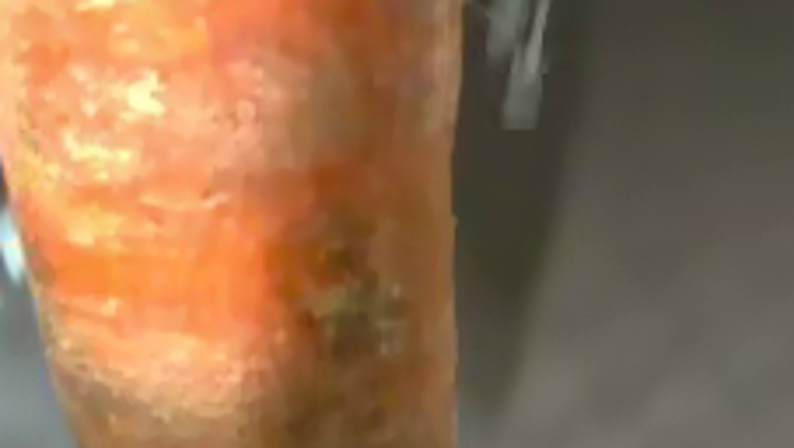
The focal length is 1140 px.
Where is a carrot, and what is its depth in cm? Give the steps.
Location: (208, 201)
Edge pixels: (12, 199), (449, 199)
Apparent size = 449 − 12 = 437 px
Physical size ≈ 2.6 cm
Depth = focal length × physical size / apparent size = 1140 × 2.6 / 437 = 6.8 cm
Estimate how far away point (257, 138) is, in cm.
6.2
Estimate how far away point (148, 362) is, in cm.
6.6
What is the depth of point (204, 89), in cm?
6.1
